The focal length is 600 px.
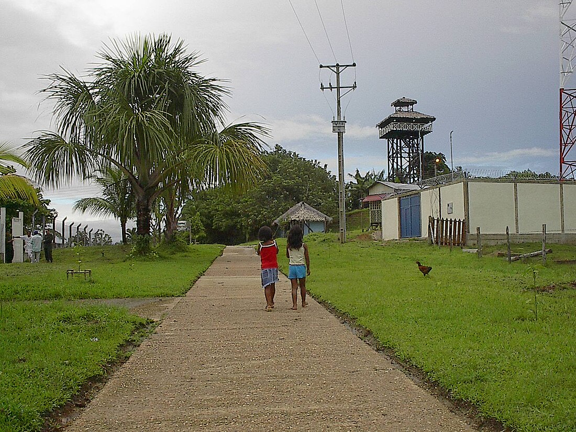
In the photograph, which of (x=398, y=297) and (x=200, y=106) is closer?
(x=398, y=297)

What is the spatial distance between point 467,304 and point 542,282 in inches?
146

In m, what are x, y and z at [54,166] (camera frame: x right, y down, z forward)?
(-7.85, -1.67, 20.06)

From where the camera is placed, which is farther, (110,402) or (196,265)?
(196,265)

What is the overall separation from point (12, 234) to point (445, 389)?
66.2 feet

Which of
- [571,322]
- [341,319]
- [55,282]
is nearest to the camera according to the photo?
[571,322]

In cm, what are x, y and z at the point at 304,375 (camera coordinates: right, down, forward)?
(16, 152, 569)

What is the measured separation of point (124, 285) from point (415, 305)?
21.0 ft

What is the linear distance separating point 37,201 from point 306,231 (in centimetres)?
3536

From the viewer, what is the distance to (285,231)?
159 ft

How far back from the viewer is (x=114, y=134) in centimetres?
1948

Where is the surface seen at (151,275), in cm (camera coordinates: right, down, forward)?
(-343, 150, 1494)

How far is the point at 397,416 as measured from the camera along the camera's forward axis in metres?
4.53

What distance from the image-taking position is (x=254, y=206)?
49.9 m

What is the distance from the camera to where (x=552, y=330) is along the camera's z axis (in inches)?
274

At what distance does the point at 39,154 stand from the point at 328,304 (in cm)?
1365

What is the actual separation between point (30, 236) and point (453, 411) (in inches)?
881

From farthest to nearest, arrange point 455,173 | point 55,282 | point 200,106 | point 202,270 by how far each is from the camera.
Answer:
point 455,173, point 200,106, point 202,270, point 55,282

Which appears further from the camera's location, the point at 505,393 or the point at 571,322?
the point at 571,322

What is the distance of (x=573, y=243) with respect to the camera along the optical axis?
2566cm

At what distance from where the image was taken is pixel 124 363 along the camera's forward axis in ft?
20.7

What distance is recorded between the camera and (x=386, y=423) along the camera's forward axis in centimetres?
436

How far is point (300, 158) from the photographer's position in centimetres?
5494
